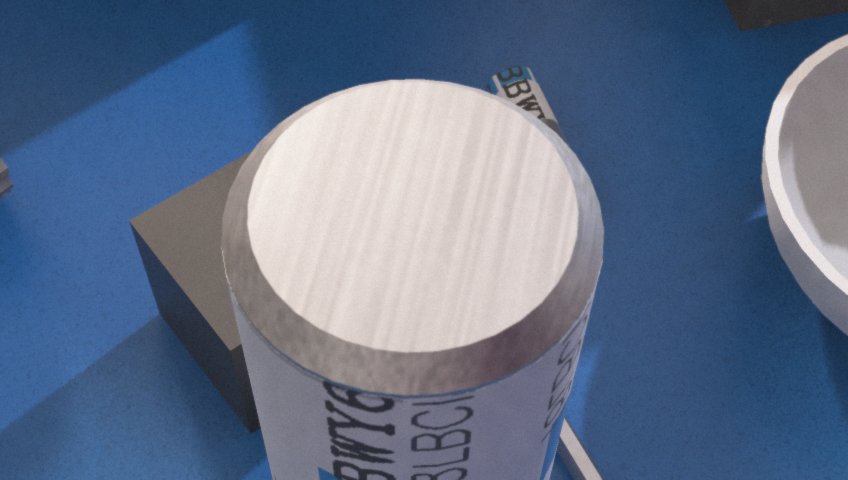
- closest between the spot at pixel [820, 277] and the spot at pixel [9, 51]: the spot at pixel [820, 277]
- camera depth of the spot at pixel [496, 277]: 16.1 cm
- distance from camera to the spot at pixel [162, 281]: 28.3 cm
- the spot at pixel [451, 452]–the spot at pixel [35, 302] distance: 17.6 cm
